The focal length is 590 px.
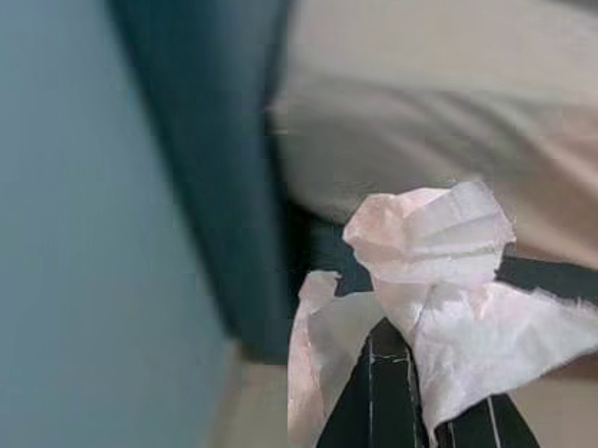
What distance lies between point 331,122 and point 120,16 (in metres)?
0.192

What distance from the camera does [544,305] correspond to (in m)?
0.085

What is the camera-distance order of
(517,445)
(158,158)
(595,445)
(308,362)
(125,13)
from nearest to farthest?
1. (517,445)
2. (308,362)
3. (125,13)
4. (158,158)
5. (595,445)

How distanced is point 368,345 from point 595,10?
0.604 metres

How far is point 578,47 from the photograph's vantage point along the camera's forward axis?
526mm

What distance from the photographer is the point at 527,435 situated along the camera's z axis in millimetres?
71

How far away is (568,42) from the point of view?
533 mm

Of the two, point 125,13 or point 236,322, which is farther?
point 236,322

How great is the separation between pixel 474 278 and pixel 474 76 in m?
0.455

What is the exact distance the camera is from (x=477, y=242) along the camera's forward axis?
9.0 cm

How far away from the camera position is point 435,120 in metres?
0.511

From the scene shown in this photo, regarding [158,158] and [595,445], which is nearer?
[158,158]

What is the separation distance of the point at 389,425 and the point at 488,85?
0.474m

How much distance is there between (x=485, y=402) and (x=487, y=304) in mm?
16

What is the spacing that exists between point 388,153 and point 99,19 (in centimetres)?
26.1

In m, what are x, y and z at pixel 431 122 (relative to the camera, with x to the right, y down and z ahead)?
(0.116, -0.088, 0.513)

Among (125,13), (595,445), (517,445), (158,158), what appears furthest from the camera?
(595,445)

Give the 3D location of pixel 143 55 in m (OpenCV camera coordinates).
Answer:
(-0.119, -0.131, 0.472)

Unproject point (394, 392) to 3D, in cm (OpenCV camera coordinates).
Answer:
(1.3, 2.2, 7.7)

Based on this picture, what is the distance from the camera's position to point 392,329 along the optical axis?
0.289ft

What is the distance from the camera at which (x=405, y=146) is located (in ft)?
1.740

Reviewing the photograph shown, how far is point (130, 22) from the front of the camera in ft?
1.484

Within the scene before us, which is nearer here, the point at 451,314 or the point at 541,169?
the point at 451,314
